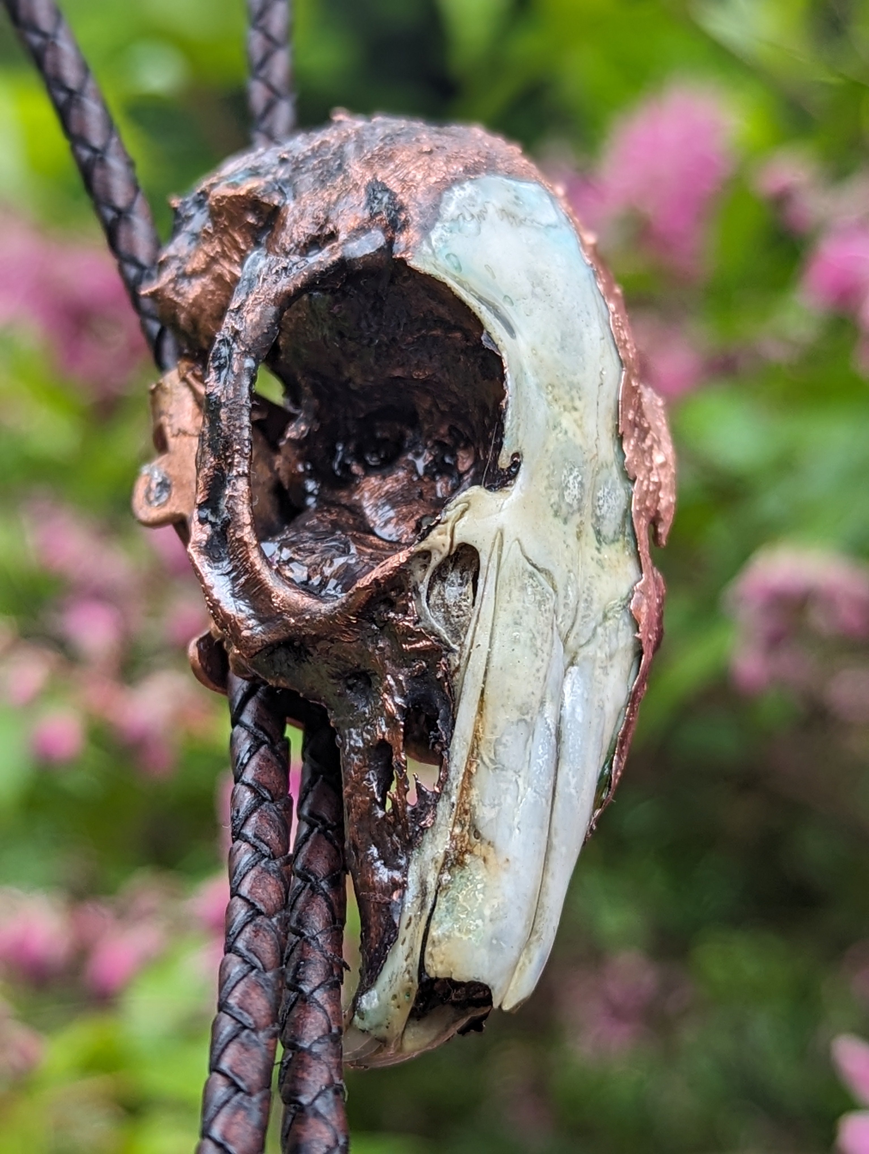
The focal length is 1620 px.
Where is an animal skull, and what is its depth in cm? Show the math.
Pixel: (419, 524)
Endpoints: (357, 122), (495, 1002)
Size in pixels = √((495 − 357)² + (1002 − 122)²) = 891 px
Real size ≈ 5.8 cm
Depth = focal length × real size ÷ size in pixels = 1620 × 5.8 ÷ 891 = 10.5 cm
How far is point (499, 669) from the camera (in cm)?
10.0
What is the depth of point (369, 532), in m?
0.110
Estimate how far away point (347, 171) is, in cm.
11.1
